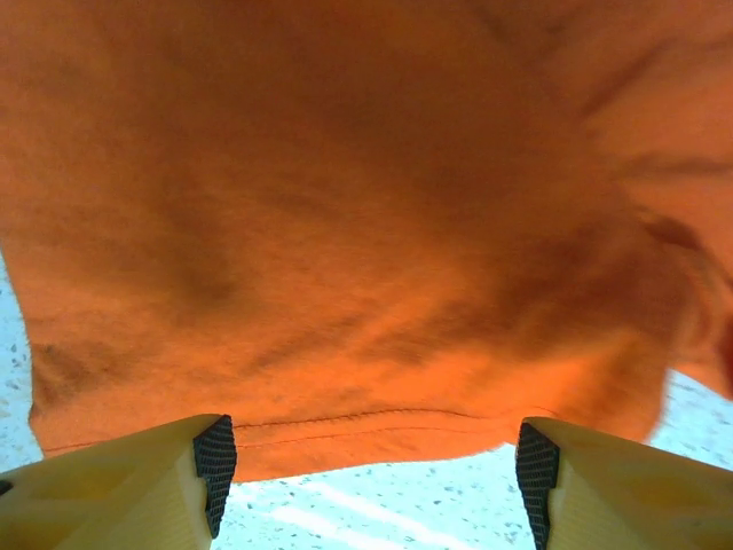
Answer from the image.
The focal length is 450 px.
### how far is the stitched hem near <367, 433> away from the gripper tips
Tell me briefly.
It's 4.5 centimetres.

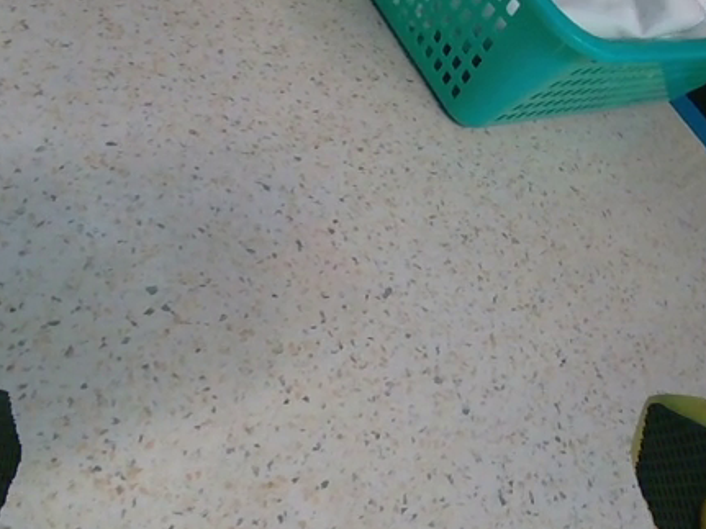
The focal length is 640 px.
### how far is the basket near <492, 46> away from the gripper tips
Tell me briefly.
It's 29.0 centimetres.

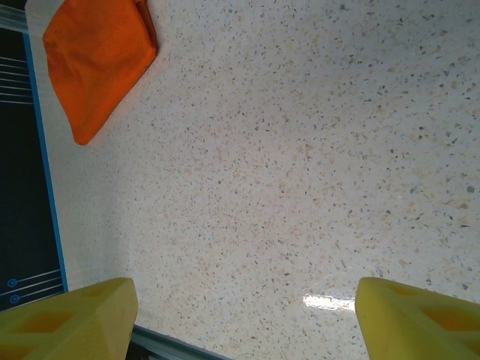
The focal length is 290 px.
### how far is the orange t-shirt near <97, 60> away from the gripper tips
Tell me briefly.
It's 44.5 centimetres.

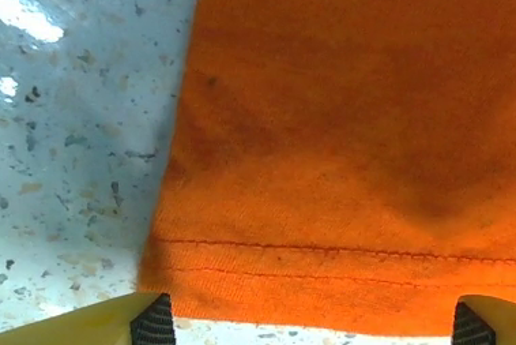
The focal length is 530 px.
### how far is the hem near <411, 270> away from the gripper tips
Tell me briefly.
It's 2.8 centimetres.

